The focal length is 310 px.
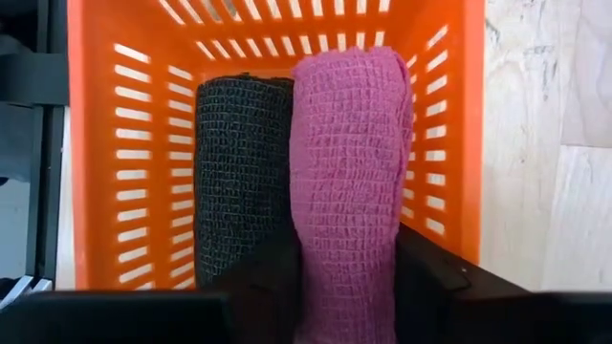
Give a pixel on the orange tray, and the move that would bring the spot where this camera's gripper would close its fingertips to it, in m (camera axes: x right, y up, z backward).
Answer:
[92, 143], offset (-0.073, 0.027, 0.021)

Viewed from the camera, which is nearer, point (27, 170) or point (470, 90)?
point (470, 90)

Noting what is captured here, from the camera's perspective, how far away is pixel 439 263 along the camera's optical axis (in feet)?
0.23

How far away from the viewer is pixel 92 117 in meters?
0.09

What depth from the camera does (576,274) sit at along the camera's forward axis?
0.385ft

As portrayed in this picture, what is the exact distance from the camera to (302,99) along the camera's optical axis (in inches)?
3.41

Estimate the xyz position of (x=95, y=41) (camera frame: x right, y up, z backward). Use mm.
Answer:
(-61, 38, -88)

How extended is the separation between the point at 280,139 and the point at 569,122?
111 mm

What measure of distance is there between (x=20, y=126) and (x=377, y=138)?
18.9 centimetres

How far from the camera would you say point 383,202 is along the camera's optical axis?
8.1 centimetres

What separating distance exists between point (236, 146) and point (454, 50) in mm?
65

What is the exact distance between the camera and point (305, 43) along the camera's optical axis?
116 mm

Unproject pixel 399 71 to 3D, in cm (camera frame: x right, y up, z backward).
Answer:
(2.5, 2.8, -8.3)

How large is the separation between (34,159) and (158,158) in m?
0.10

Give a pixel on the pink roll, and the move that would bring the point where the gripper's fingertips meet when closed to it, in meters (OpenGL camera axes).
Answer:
[349, 163], offset (0.001, 0.021, 0.028)

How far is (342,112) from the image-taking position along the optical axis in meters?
0.08

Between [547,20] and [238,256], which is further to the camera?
[547,20]

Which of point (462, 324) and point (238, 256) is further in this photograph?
point (238, 256)

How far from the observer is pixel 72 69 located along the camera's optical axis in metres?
0.09
